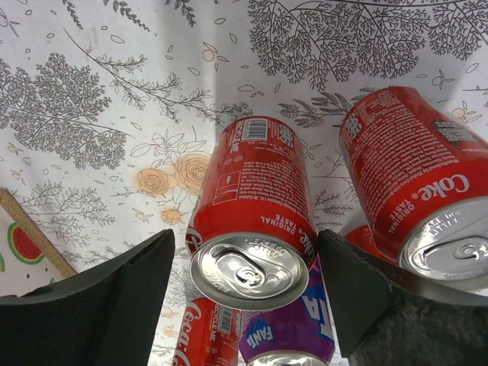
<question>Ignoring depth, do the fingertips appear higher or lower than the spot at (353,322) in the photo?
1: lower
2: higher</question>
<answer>2</answer>
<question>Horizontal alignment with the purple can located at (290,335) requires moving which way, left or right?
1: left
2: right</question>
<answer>2</answer>
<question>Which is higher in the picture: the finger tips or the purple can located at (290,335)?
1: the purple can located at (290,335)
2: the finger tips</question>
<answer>2</answer>
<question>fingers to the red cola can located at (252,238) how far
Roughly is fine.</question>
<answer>0.03 meters</answer>
